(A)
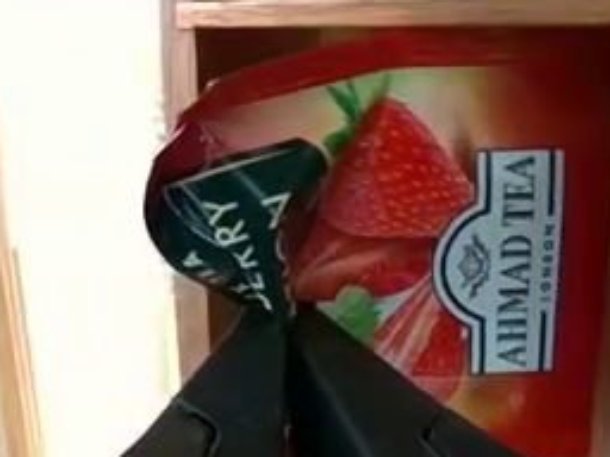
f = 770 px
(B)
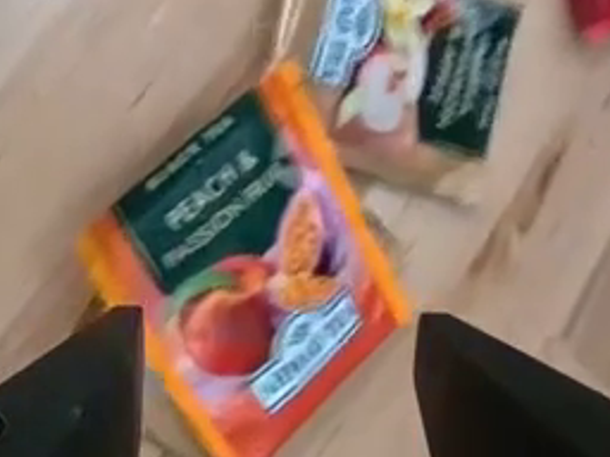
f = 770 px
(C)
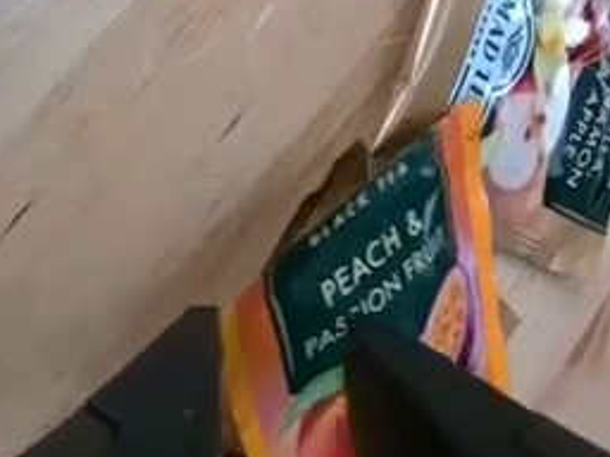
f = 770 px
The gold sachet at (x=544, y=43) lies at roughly six inches from the camera.
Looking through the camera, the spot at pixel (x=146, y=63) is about four inches away.
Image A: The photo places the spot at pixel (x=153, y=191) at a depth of four inches.
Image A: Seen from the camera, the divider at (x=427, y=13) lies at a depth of four inches.
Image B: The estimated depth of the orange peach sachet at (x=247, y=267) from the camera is seven inches.
